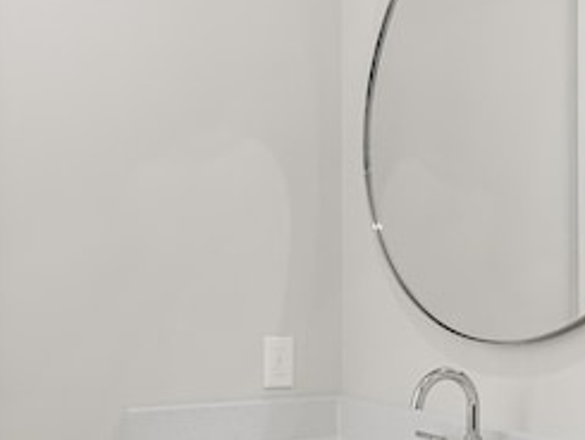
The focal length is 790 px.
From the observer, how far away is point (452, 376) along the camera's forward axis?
139 centimetres

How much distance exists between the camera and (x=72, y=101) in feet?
5.77

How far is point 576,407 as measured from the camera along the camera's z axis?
131 cm

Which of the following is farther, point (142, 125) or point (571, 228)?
point (142, 125)

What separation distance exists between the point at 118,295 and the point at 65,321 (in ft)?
0.41

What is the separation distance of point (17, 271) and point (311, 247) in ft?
2.30

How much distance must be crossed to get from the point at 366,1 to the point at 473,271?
78cm

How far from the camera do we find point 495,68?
154cm

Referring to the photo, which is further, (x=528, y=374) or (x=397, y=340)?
(x=397, y=340)

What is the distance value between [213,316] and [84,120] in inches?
20.6

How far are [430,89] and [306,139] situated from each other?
39 cm

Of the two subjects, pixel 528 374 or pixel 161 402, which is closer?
pixel 528 374

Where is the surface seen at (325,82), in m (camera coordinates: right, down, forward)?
(0.09, -0.34, 2.04)

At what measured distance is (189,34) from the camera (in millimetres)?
1891

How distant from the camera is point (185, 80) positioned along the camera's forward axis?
187 centimetres

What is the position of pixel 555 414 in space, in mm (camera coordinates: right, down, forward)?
(465, 345, 1354)

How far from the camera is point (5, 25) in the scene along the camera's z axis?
67.4 inches

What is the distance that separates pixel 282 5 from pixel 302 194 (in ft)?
1.52

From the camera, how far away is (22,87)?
1717mm

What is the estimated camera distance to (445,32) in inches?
66.7

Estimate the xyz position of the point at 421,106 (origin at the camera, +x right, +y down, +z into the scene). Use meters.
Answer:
(0.28, -0.24, 1.75)
